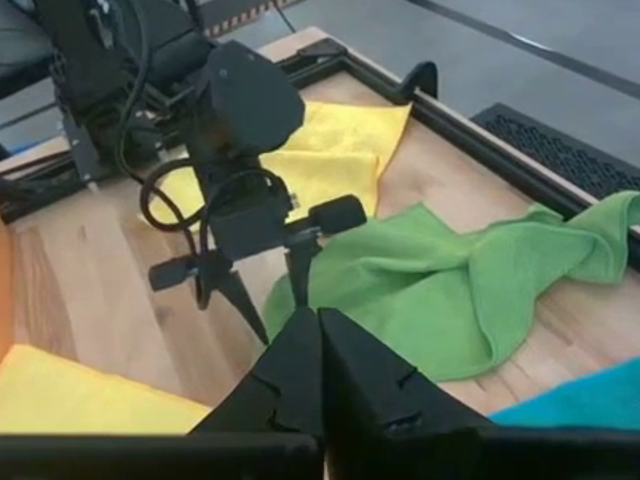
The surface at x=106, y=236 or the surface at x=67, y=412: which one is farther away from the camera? surface at x=106, y=236
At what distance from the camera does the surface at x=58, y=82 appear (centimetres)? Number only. 62.7
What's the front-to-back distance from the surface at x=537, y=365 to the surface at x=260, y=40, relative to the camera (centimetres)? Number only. 240.5
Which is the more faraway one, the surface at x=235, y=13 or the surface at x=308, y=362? surface at x=235, y=13
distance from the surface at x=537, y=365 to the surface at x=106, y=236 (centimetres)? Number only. 49.2
